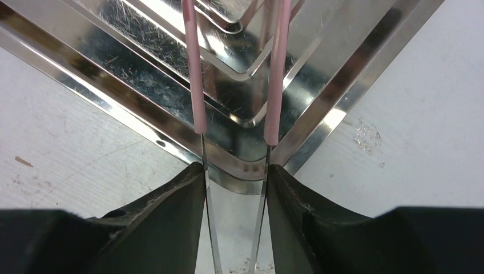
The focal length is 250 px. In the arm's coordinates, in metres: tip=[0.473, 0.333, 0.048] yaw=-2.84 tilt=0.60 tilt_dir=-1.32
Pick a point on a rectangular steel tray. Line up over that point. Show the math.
Rectangular steel tray: pixel (105, 45)
Where the gripper would land: (234, 150)
Error right in the picture ~ -0.081 m
Error up in the picture ~ 0.071 m
Picture right, in the arm's axes = (cos(yaw), sin(yaw)) = (cos(-2.84), sin(-2.84)) = (-0.955, -0.297)
Picture up, in the arm's axes = (-sin(yaw), cos(yaw)) = (0.297, -0.955)
Move = error right * picture right + error up * picture up = -0.081 * (-0.955, -0.297) + 0.071 * (0.297, -0.955) = (0.098, -0.044) m
Target = tip + move = (0.473, 0.333) + (0.098, -0.044) = (0.571, 0.289) m
Distance to move = sqrt(0.098**2 + (-0.044)**2) = 0.107 m
Lined up to begin with (within 0.02 m)? 0.107 >= 0.02, so no
